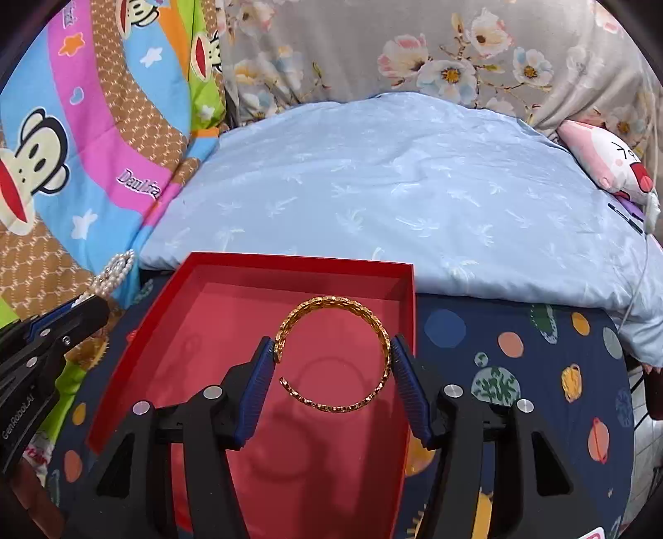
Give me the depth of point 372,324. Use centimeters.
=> About 12.8 centimeters from the camera.
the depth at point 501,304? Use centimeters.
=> The depth is 23.0 centimeters.
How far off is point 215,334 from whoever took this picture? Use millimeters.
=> About 237 millimeters from the camera.
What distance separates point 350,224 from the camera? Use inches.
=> Maybe 11.3 inches.
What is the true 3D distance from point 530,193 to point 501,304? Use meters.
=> roughly 0.270 meters
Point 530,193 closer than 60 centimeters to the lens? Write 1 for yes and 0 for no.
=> 1
